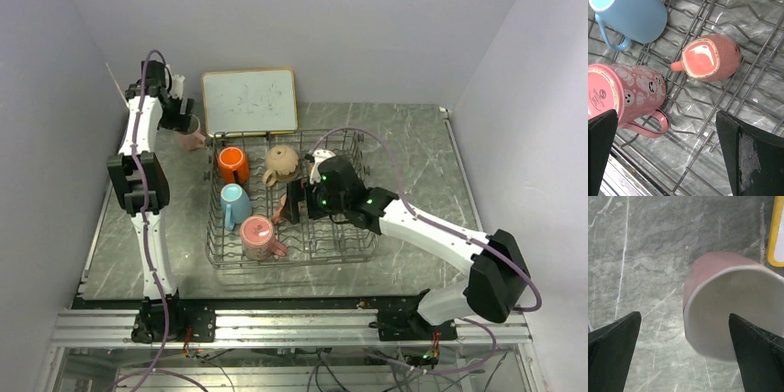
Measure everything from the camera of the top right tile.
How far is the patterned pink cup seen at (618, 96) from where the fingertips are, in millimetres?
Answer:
About 73 millimetres straight-line.
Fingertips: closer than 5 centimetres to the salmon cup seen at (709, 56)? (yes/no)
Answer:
no
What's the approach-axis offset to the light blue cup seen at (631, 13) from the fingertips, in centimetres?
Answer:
Around 15.0 centimetres forward.
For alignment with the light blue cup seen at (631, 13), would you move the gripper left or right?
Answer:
Confirmed: left.
